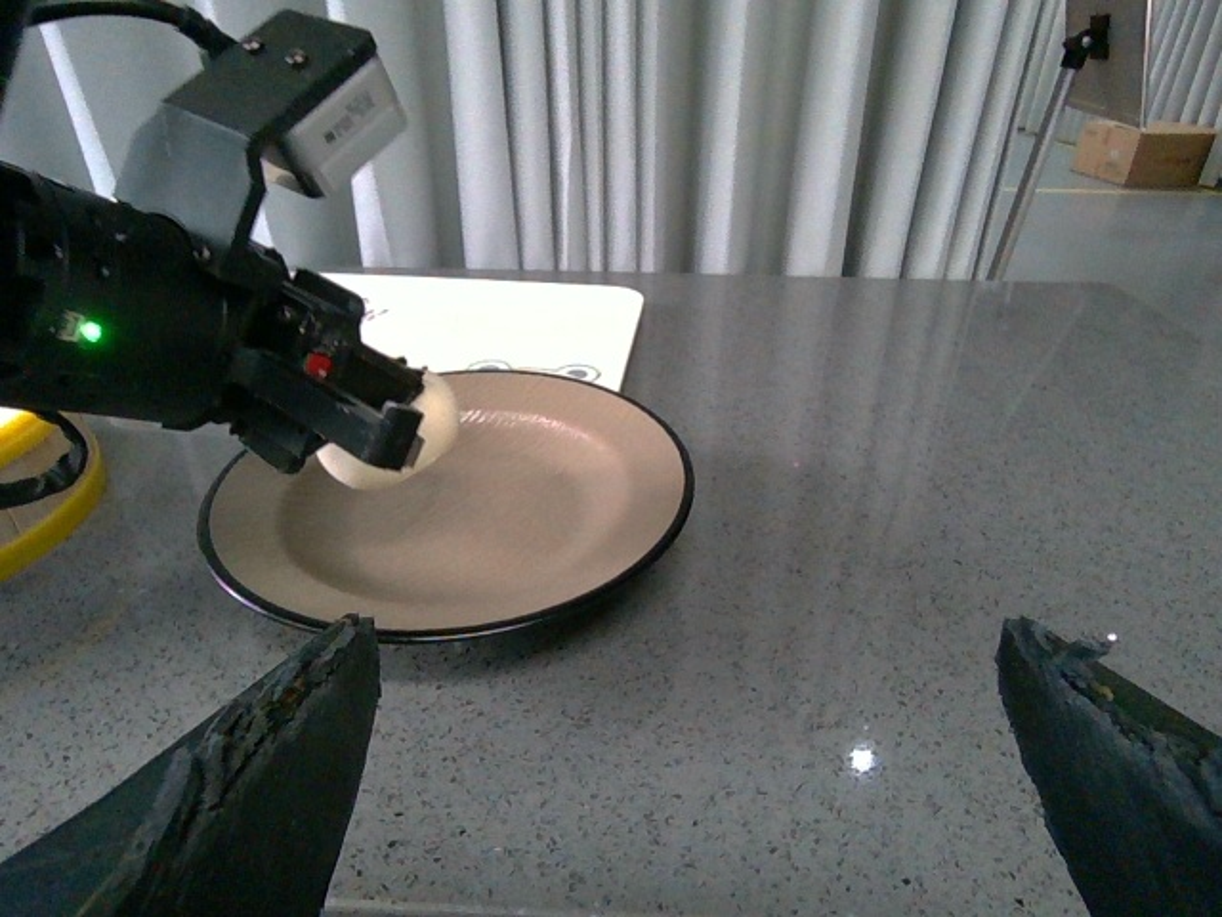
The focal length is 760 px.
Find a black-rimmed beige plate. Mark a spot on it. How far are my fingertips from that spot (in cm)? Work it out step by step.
Where the fingertips would meet: at (671, 638), depth ≈ 10.0 cm
Black-rimmed beige plate: at (558, 495), depth ≈ 39.0 cm
Forward = object depth - fingertip depth = 39.0 - 10.0 = 29.0 cm
Right of the fingertips ≈ -3.5 cm
Down from the fingertips ≈ -0.8 cm
Total distance = √(forward² + right² + down²) = √(29.0² + (-3.5)² + (-0.8)²) = 29.2 cm
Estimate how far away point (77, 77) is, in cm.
69.2
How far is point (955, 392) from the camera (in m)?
0.547
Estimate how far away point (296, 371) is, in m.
0.254
